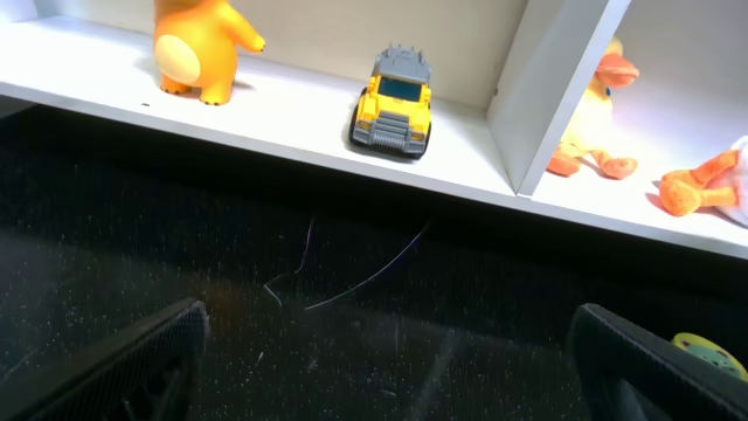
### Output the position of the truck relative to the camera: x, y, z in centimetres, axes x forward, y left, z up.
27.0, -1.8, 6.3

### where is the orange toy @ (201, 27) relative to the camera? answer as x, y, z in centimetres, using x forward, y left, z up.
28.6, 12.5, 14.0

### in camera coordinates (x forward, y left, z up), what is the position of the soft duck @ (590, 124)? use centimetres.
33.5, -20.0, 7.7

